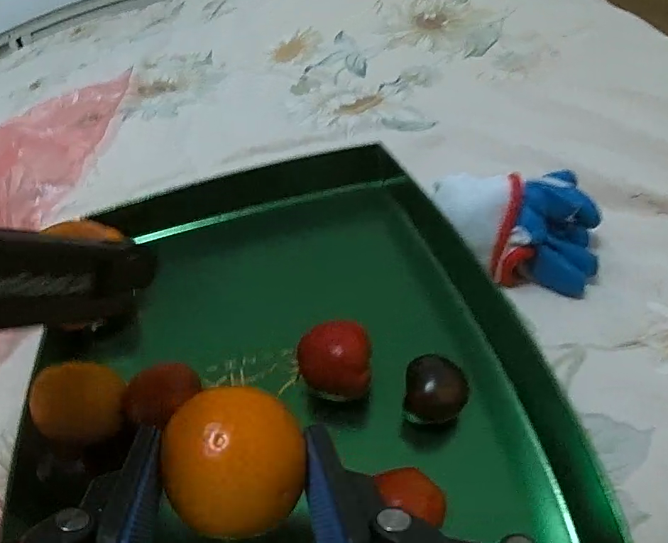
what is distance of the point at (537, 138) to the camera
Use centimetres.
=> 33.5cm from the camera.
I'd like the distance from the camera to the point at (434, 429). Use centimetres.
=> About 17.0cm from the camera.
closer to camera: the point at (303, 330) or the point at (196, 150)?
=> The point at (303, 330) is closest.
Looking at this photo, what's the depth of the point at (471, 152) (centimetres)?
=> Somewhere near 33.1cm.
Please compare the point at (272, 331) and the point at (49, 77) and say which is nearer to the camera.
=> The point at (272, 331).
